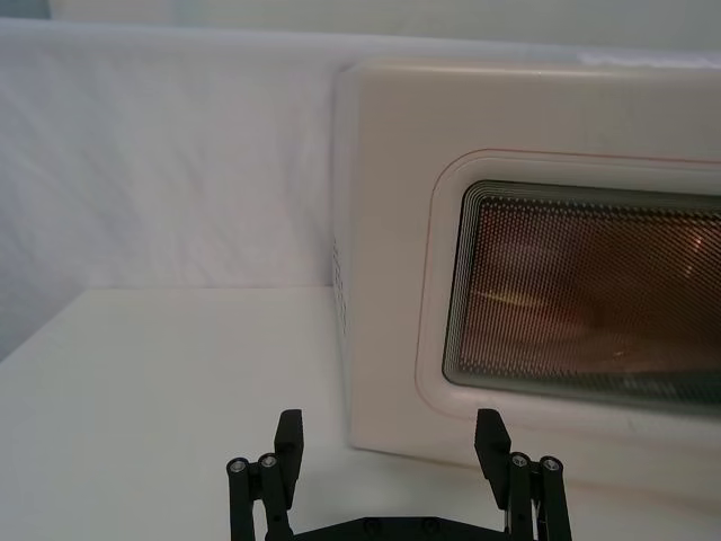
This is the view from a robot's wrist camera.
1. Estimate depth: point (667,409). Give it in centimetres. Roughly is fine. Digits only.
29
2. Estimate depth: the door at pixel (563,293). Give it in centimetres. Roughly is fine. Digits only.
27
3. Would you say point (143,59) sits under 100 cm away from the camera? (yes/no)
yes
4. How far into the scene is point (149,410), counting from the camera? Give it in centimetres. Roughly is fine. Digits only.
37
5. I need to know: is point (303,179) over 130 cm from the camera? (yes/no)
no
